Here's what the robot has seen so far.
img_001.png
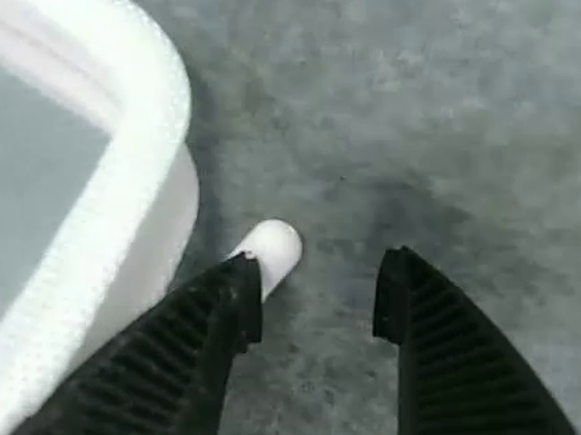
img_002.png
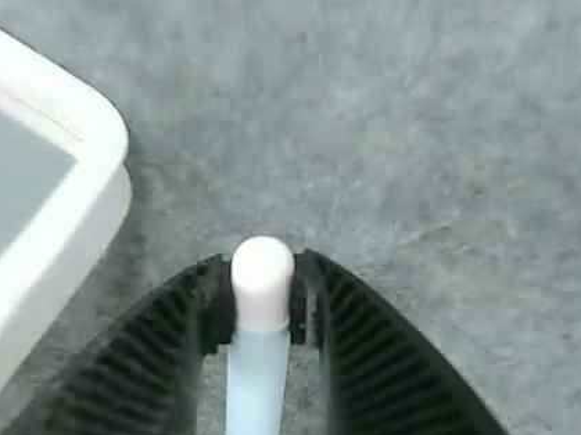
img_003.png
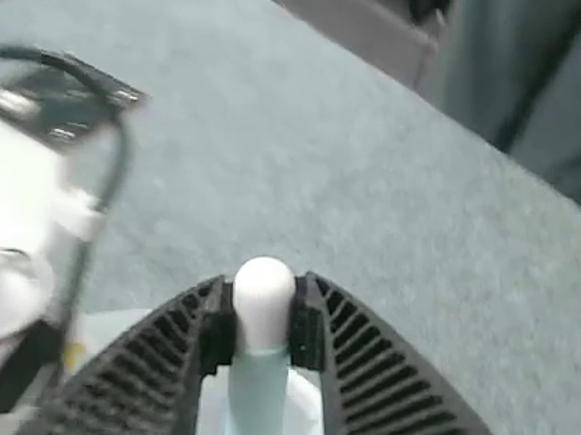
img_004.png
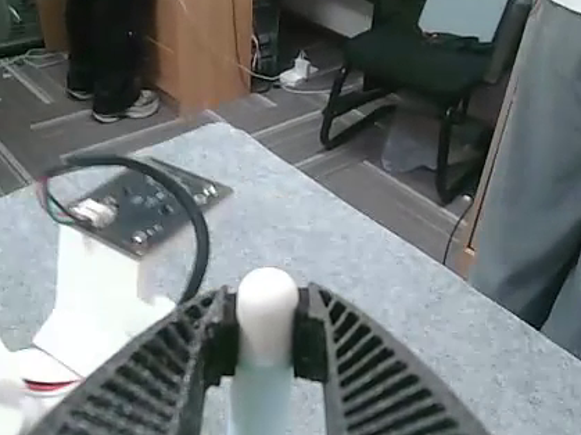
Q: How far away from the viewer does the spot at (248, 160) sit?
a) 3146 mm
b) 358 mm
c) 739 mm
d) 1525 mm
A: c
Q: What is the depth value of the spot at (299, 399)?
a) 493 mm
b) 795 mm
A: a
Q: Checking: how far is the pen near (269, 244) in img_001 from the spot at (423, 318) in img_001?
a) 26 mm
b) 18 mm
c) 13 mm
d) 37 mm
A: d
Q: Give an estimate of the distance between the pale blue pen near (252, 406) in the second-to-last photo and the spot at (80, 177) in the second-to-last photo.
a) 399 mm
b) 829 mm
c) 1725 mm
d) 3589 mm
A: a
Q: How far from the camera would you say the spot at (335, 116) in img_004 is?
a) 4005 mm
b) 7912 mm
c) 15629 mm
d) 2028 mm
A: d
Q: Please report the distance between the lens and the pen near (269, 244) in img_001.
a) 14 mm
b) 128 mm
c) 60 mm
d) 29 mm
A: b
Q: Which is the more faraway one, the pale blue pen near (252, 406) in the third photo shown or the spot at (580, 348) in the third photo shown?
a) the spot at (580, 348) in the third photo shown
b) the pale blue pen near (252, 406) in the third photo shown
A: a
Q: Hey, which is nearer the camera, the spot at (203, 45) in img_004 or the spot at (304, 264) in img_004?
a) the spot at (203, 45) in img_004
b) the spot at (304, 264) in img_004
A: b
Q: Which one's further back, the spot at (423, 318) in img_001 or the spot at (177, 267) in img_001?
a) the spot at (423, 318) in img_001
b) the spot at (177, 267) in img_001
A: b
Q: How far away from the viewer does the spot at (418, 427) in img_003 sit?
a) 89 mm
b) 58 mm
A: a
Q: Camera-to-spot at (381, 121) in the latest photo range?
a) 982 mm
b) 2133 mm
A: b
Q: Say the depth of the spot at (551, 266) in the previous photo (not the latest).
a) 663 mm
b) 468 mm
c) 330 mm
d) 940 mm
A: b
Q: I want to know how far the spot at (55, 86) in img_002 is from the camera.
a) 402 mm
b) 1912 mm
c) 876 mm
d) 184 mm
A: d
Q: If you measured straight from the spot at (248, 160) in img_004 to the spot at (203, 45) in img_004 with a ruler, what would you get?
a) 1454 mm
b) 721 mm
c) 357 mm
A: a
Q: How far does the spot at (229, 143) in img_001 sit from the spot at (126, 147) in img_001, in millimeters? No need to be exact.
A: 20 mm
